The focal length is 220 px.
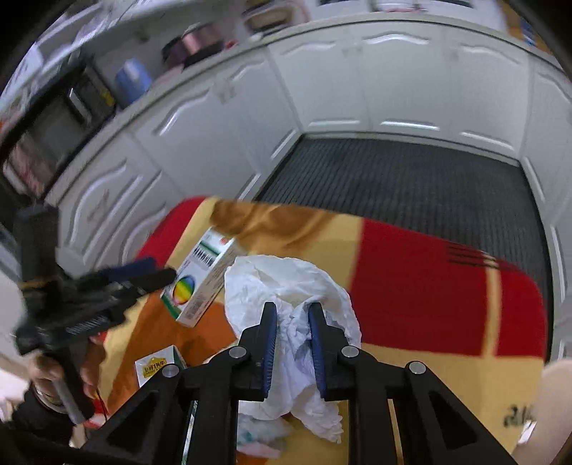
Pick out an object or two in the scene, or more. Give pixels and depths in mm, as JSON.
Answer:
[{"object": "crumpled white tissue", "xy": [297, 303], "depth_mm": 131}]

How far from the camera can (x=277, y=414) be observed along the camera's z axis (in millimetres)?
99

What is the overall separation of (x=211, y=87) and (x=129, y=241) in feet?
2.19

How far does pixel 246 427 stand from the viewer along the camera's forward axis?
0.360ft

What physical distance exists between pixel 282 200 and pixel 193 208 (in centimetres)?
74.7

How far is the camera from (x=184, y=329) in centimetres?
21.3

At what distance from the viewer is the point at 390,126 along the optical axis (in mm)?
964

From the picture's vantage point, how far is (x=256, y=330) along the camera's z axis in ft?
0.31

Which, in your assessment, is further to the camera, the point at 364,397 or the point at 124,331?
the point at 124,331

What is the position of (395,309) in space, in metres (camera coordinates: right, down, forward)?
(0.082, 0.042, 0.151)

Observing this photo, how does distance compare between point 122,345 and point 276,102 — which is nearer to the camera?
point 122,345

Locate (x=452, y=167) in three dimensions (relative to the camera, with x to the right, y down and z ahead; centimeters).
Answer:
(80.7, -42.5, 79.9)

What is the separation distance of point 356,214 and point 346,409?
0.82 m

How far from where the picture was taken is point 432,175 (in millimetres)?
822

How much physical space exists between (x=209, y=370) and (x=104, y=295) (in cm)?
11.7

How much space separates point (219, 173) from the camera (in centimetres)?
84.4

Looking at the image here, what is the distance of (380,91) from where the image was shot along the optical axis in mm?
810

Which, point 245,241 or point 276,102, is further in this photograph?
point 276,102
